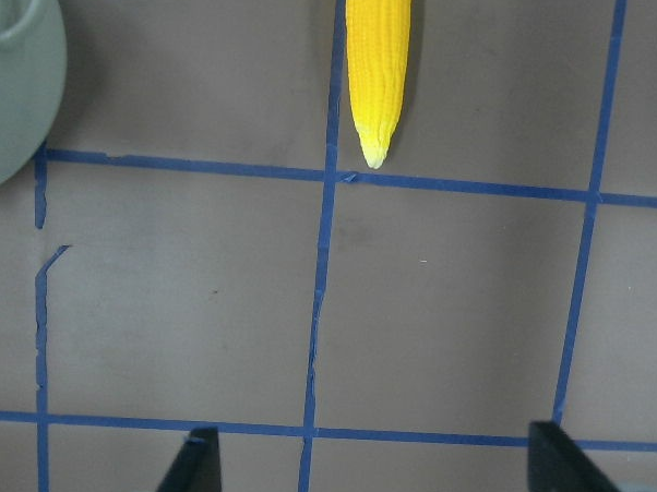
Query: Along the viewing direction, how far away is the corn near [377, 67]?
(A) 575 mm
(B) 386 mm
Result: (B) 386 mm
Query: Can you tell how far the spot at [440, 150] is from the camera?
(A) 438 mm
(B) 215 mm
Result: (A) 438 mm
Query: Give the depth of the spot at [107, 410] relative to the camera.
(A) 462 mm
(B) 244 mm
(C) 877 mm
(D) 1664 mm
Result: (A) 462 mm
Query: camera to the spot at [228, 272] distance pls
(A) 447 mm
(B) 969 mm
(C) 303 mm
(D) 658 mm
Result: (A) 447 mm
